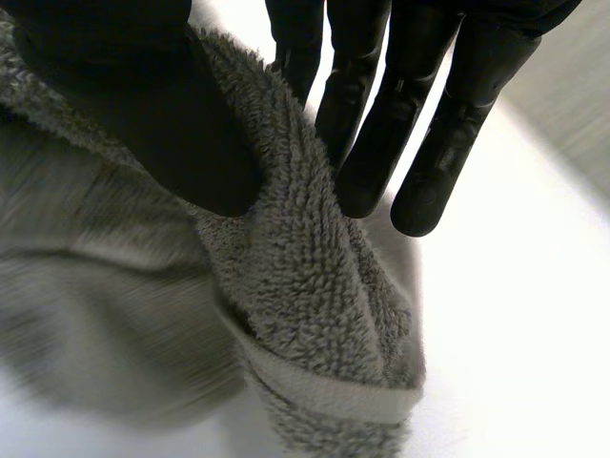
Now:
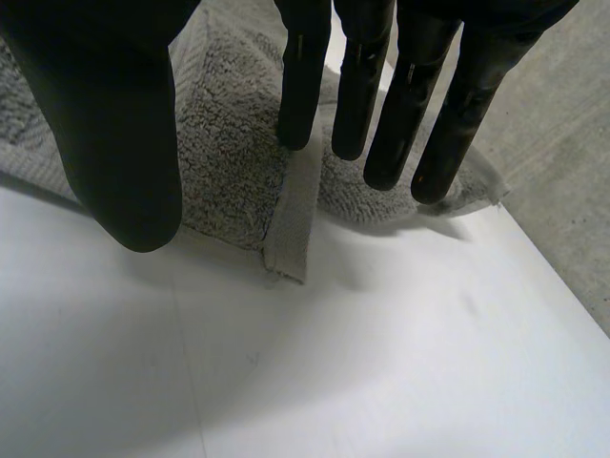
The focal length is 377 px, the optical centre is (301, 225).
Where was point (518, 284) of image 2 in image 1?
[605, 259]
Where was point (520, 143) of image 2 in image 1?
[592, 101]
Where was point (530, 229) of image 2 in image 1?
[608, 189]
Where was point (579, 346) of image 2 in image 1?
out of view
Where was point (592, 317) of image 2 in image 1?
out of view
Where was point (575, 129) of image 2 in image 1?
out of view
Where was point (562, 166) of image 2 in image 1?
out of view
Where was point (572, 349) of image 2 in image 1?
out of view
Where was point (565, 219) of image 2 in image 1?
out of view
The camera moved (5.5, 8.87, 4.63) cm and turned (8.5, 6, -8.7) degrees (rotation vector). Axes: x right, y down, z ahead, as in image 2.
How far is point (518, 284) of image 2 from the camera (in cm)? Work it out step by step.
Match in image 1: (605, 259)
Lens distortion: small
With the camera's turn undone = (605, 259) rotated by (-8.5, -6, 8.7) degrees = (541, 353)
Disparity in y = 353 − 284 = 69 px
Pixels from centre = 353 − 225 = 128 px
Depth = (focal length × move down − pixels from centre × move ahead) / disparity = (377 × 8.87 − 128 × 4.63) / 69 = (3343.99 − 592.64) / 69 = 2751.35 / 69 = 39.9 cm
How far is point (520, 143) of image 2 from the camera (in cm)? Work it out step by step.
Match in image 1: (592, 101)
Lens distortion: small
With the camera's turn undone = (592, 101) rotated by (-8.5, -6, 8.7) degrees = (536, 204)
Disparity in y = 204 − 143 = 61 px
Pixels from centre = 204 − 225 = -21 px
Depth = (focal length × move down − pixels from centre × move ahead) / disparity = (377 × 8.87 − (-21) × 4.63) / 61 = (3343.99 − (-97.23)) / 61 = 3441.22 / 61 = 56.4 cm
